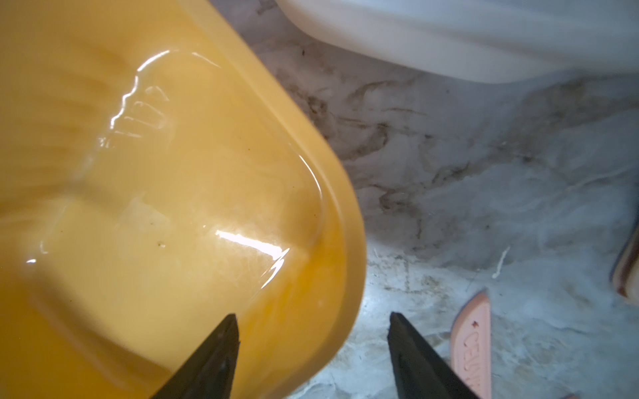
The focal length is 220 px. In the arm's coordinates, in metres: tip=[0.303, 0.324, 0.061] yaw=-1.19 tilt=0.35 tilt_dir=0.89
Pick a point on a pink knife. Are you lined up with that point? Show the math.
Pink knife: pixel (472, 345)
Spot straight below the gripper: (327, 280)
Error right in the image ≈ 0.082 m
Error up in the image ≈ -0.031 m
Image right, in the arm's axes = (cos(yaw), sin(yaw)) = (cos(-1.19), sin(-1.19)) = (0.372, -0.928)
Image up, in the arm's axes = (-sin(yaw), cos(yaw)) = (0.928, 0.372)
Move = error right * image right + error up * image up = 0.082 * (0.372, -0.928) + (-0.031) * (0.928, 0.372) = (0.002, -0.088) m
Target = tip + move = (0.303, 0.324) + (0.002, -0.088) = (0.305, 0.236) m
Length of the move = sqrt(0.002^2 + (-0.088)^2) = 0.088 m
Lined up (within 0.02 m)? 0.088 >= 0.02, so no
